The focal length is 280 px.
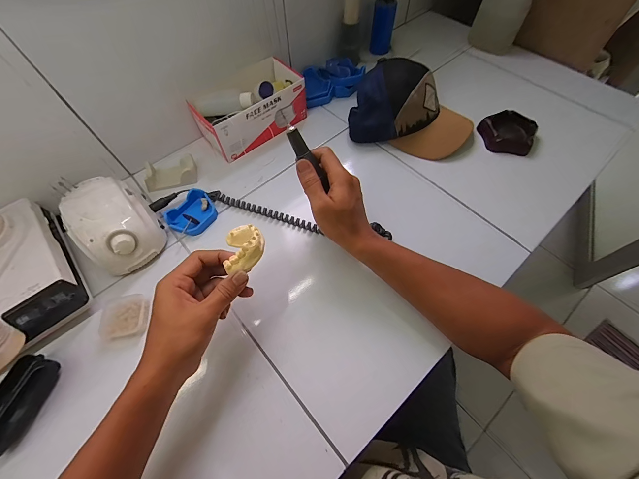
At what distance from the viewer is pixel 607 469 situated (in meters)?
0.209

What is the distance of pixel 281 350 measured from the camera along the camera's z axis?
1.269ft

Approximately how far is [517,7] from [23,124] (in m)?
0.982

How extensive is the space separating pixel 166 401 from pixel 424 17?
1037 millimetres

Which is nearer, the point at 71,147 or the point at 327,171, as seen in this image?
the point at 327,171

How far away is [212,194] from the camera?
0.500m

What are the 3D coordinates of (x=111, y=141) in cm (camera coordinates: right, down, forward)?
(-36.6, -17.3, 50.0)

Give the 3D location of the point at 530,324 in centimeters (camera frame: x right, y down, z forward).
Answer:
(23.9, 9.6, 32.2)

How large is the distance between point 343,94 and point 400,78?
15.4 cm

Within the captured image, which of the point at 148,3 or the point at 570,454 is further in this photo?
the point at 148,3

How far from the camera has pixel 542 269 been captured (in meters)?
1.372

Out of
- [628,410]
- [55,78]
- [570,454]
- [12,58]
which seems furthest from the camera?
[55,78]

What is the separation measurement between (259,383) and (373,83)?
53.0 centimetres

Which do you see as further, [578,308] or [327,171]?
[578,308]

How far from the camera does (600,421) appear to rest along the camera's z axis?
0.717ft

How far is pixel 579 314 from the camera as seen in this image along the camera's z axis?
134.4 centimetres

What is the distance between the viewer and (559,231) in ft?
4.155

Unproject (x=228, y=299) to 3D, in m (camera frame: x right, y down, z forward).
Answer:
(-0.101, 0.066, 0.314)

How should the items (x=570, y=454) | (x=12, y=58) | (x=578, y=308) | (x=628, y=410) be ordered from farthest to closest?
1. (x=578, y=308)
2. (x=12, y=58)
3. (x=570, y=454)
4. (x=628, y=410)

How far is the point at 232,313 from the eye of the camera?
1.359 feet

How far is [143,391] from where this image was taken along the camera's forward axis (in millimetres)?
266

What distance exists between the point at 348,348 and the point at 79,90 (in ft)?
1.907

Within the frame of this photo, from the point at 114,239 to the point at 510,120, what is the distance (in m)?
0.749
